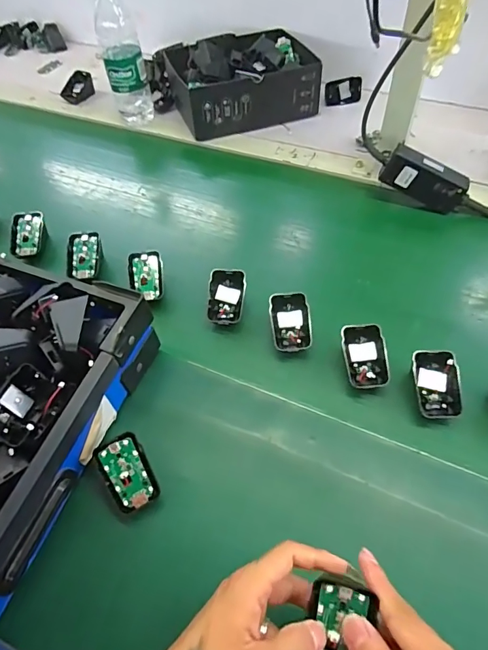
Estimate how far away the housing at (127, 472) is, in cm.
40.5
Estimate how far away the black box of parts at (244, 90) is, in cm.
79.3
